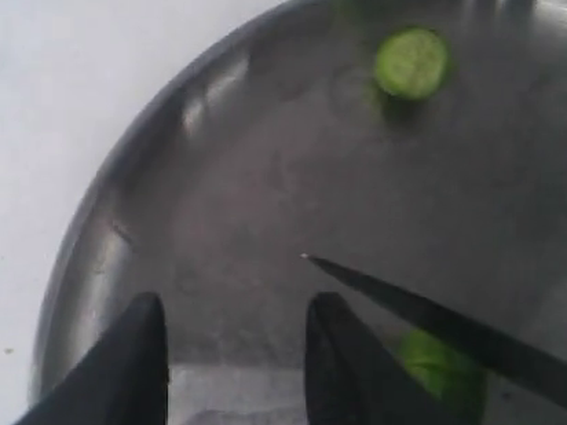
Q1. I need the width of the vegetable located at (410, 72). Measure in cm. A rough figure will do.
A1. About 2 cm

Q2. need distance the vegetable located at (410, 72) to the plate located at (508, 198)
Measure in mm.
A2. About 50 mm

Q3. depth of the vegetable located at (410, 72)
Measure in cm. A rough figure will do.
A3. About 21 cm

